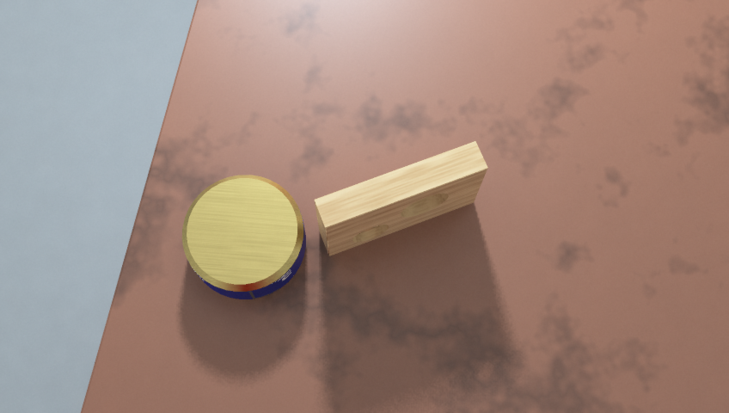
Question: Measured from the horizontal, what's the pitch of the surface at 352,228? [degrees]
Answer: 90°

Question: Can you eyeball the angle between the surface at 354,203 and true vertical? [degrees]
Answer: 90°

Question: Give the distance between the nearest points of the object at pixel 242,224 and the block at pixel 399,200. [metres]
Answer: 0.010m

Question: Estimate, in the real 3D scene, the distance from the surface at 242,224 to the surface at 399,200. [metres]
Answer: 0.113m

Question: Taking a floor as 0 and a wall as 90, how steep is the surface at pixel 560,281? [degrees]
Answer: 0°

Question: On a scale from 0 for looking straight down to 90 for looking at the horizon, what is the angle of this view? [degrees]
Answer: 18°

